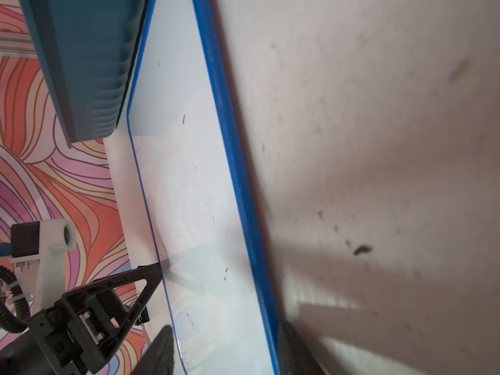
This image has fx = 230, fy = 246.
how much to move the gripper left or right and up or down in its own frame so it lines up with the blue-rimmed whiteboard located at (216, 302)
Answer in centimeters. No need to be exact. You'd move 1 centimeter left and 5 centimeters down.
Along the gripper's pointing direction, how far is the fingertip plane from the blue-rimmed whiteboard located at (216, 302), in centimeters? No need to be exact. Around 6 centimeters forward.
